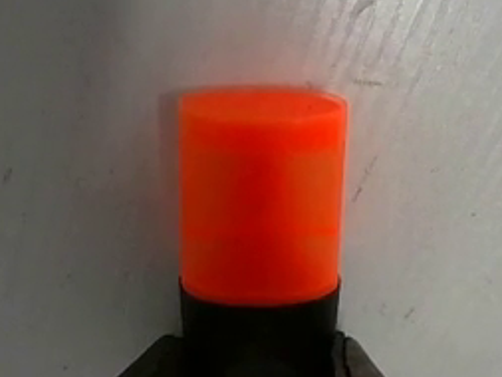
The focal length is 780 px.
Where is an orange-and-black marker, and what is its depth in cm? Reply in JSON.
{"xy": [260, 147], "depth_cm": 11.4}
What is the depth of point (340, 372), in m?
0.122
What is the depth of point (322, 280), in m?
0.129
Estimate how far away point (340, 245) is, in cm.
13.4
